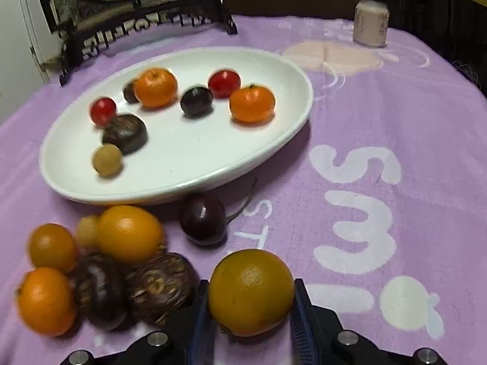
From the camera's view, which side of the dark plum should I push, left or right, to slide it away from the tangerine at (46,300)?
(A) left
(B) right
(A) left
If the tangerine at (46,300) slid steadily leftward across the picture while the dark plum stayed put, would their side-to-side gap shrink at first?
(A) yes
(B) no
(B) no
